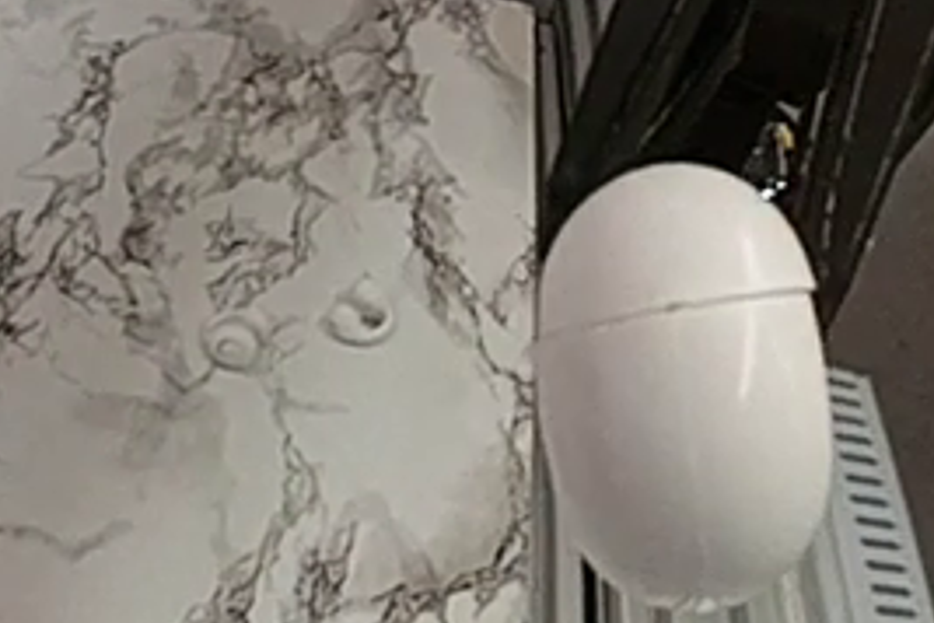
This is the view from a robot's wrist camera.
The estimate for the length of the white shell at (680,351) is 4 centimeters.
